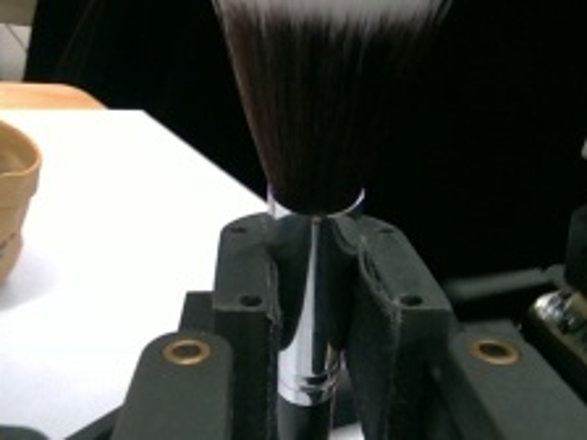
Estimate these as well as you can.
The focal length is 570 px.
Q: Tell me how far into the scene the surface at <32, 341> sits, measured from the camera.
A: 10.9 in
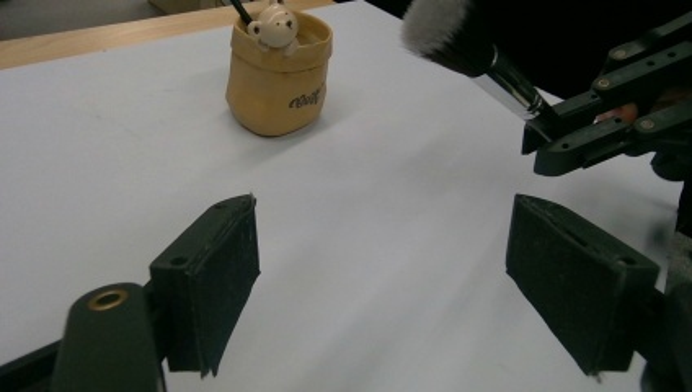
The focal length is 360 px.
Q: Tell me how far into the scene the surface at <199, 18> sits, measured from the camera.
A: 18.4 in
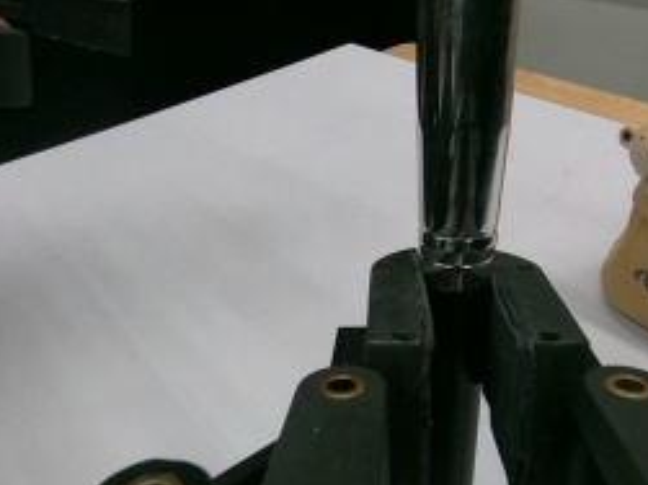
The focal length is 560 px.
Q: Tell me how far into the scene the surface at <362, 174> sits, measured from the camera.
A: 16.6 in
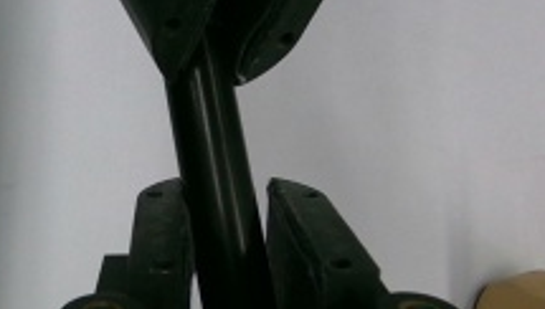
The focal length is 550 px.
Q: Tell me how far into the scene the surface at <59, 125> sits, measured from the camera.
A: 7.1 in
